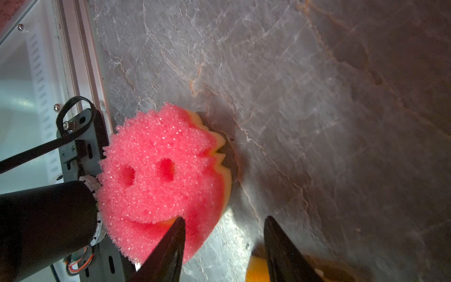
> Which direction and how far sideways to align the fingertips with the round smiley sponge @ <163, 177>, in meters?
left 0.039 m
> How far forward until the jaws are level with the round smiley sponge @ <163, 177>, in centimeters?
2.4 cm
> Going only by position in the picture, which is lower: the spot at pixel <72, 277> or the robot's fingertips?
the spot at pixel <72, 277>
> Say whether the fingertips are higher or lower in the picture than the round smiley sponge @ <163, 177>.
lower
